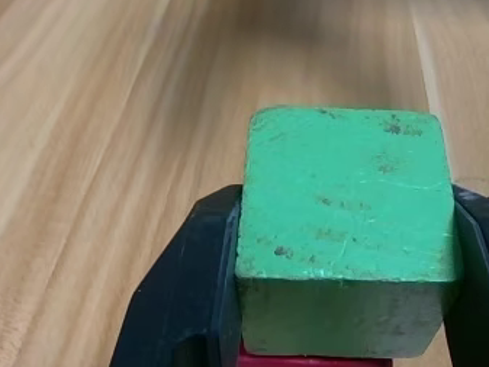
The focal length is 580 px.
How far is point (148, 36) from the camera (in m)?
0.297
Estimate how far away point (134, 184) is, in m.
0.221
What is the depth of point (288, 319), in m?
0.111
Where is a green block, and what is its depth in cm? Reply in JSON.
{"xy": [351, 266], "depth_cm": 10.1}
